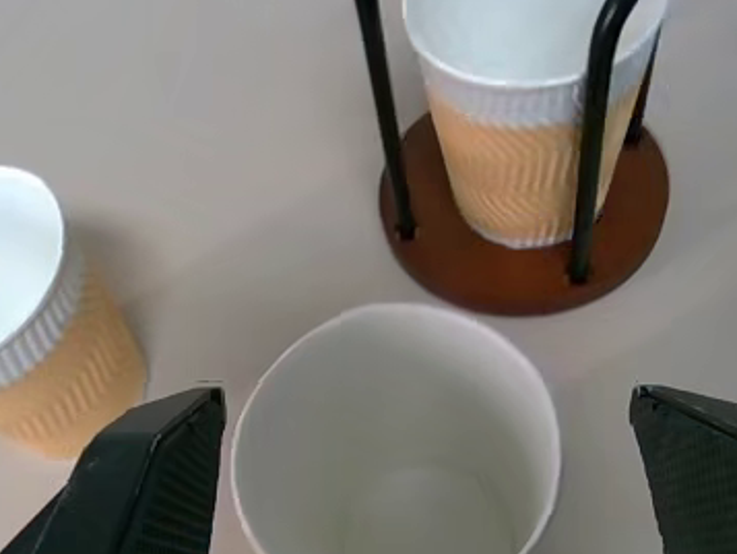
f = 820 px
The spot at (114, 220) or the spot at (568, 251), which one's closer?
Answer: The spot at (568, 251)
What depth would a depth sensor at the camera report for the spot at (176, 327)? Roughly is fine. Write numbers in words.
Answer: Twelve inches
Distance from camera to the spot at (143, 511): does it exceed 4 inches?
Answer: No
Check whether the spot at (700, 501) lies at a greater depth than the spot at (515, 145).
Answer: No
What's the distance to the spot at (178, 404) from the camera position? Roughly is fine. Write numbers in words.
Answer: Four inches
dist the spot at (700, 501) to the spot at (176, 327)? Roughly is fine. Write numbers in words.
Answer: Ten inches
